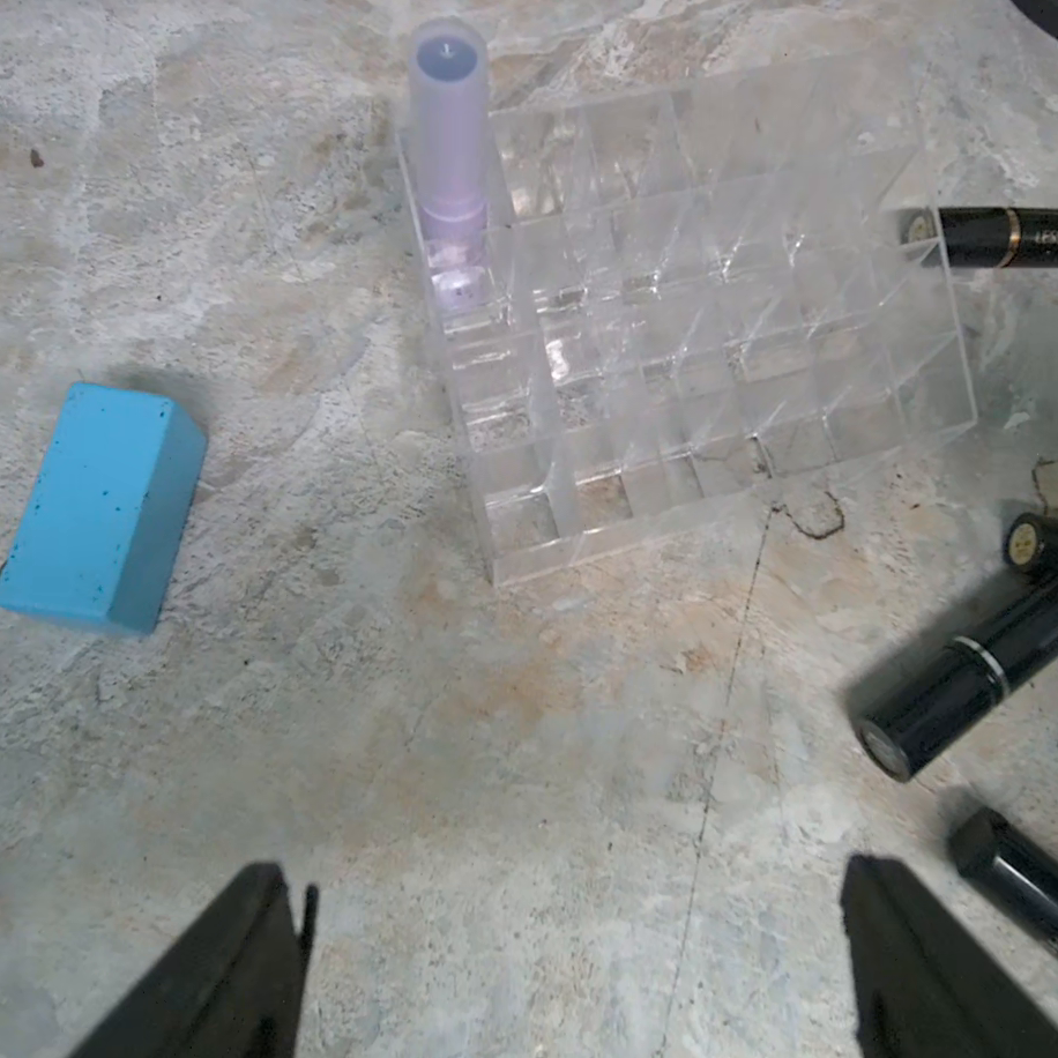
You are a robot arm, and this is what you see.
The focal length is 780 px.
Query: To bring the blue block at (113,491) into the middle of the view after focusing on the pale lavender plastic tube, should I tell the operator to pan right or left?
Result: left
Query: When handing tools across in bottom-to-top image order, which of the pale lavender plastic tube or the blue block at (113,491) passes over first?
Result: the blue block
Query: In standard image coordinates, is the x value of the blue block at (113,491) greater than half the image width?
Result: no
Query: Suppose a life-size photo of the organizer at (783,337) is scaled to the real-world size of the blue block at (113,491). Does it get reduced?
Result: yes
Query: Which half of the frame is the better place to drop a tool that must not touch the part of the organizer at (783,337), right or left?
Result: left
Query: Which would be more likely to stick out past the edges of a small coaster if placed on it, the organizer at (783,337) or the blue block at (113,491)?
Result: the organizer
